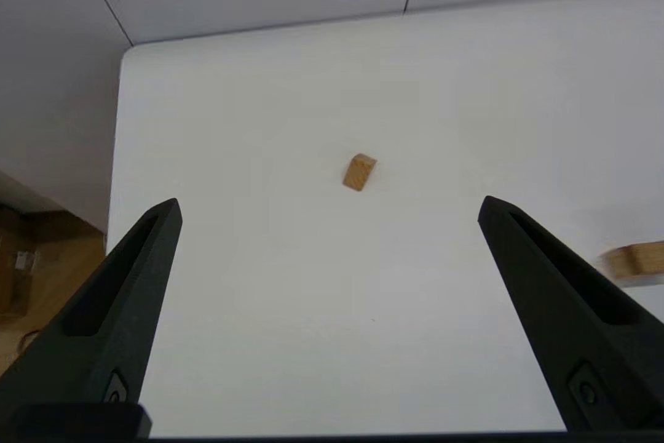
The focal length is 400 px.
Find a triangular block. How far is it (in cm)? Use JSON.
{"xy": [359, 172], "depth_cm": 47.5}
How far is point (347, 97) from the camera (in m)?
0.527
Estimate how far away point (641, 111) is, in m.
0.506
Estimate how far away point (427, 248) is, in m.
0.455
